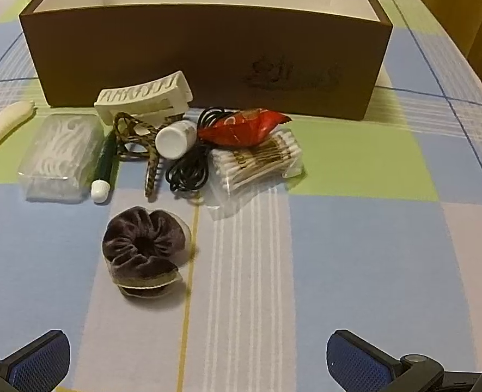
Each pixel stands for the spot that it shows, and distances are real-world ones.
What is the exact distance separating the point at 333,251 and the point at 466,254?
128mm

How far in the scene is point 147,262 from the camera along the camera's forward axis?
25.3 cm

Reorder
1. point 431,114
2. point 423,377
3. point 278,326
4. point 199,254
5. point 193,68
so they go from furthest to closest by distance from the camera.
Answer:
point 431,114 → point 193,68 → point 199,254 → point 278,326 → point 423,377

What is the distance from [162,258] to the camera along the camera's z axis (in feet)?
0.85

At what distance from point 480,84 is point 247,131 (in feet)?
1.27

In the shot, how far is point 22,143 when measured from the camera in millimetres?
367

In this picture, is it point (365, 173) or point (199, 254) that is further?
point (365, 173)

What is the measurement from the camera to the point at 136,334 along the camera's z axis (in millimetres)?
259

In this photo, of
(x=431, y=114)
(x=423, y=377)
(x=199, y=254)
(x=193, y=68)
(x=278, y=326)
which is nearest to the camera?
(x=423, y=377)

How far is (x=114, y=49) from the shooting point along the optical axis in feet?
1.08

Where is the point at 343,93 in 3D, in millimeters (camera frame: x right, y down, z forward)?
(96, -96, 364)

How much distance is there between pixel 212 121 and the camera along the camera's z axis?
1.150 feet

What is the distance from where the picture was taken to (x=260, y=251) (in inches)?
12.08

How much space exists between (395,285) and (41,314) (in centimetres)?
26.8

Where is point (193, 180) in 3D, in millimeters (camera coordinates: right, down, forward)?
(-38, -13, 326)

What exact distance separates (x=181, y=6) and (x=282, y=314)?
246 millimetres

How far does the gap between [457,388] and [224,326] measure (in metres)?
0.21

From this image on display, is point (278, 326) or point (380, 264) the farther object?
point (380, 264)

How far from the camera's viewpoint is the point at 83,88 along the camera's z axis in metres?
0.37

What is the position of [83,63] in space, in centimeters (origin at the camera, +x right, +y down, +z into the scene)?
(-14.1, -12.5, 34.1)

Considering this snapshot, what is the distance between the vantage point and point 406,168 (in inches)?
14.67

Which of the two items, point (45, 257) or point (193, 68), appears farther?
point (193, 68)

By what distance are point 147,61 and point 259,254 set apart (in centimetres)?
19.2
